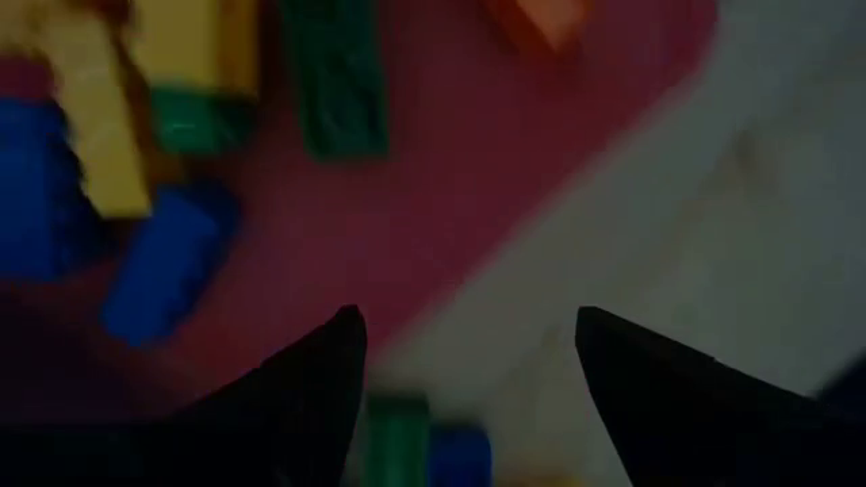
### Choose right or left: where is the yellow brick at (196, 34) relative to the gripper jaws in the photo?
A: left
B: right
A

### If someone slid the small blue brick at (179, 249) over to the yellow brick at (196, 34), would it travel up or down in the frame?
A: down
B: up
B

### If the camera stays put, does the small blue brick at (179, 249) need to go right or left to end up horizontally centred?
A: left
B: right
B

